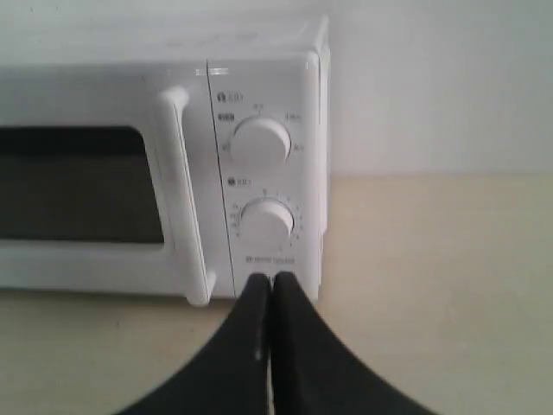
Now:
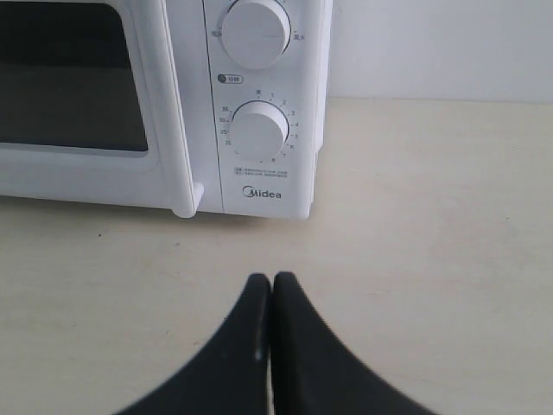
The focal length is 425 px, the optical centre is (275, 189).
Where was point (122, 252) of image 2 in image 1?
[140, 341]
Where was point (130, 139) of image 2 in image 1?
[146, 234]
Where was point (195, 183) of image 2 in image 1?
[208, 272]
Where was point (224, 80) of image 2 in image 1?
[233, 184]
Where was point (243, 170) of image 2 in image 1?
[253, 259]
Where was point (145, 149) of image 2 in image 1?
[161, 241]
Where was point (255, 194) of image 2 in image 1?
hidden
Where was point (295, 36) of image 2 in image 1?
[295, 147]
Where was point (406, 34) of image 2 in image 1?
[398, 115]
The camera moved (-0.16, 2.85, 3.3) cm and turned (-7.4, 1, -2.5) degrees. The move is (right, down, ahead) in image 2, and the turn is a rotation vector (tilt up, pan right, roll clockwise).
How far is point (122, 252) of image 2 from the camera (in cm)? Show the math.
Match in image 1: (140, 341)
Lens distortion: small
With the camera's turn undone = (140, 341) rotated by (7.4, -1, 2.5) degrees = (132, 276)
Disparity in y = 276 − 252 = 24 px
Pixels from centre = 276 − 189 = 87 px
Depth = (focal length × move down − pixels from centre × move ahead) ÷ disparity = (425 × 2.85 − 87 × 3.3) ÷ 24 = (1211.25 − 287.1) ÷ 24 = 924.15 ÷ 24 = 38.5 cm
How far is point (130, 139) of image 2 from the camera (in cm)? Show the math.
Match in image 1: (146, 234)
Lens distortion: small
With the camera's turn undone = (146, 234) rotated by (7.4, -1, 2.5) degrees = (138, 173)
Disparity in y = 173 − 139 = 34 px
Pixels from centre = 173 − 189 = -16 px
Depth = (focal length × move down − pixels from centre × move ahead) ÷ disparity = (425 × 2.85 − (-16) × 3.3) ÷ 34 = (1211.25 − (-52.8)) ÷ 34 = 1264.05 ÷ 34 = 37.2 cm
